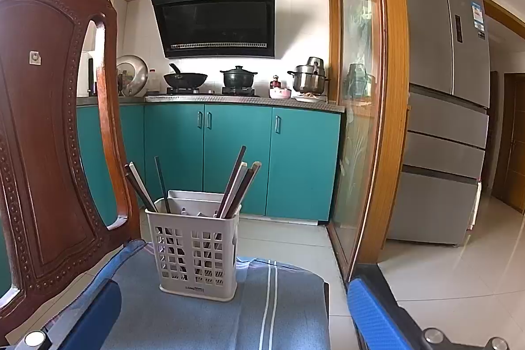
Which side of the frame should the arm head for if it wants to avoid the grey fridge near (444, 127): right or left?
left
Would you be wrong to say the grey fridge near (444, 127) is in neither the centre nor the left of the picture?
no
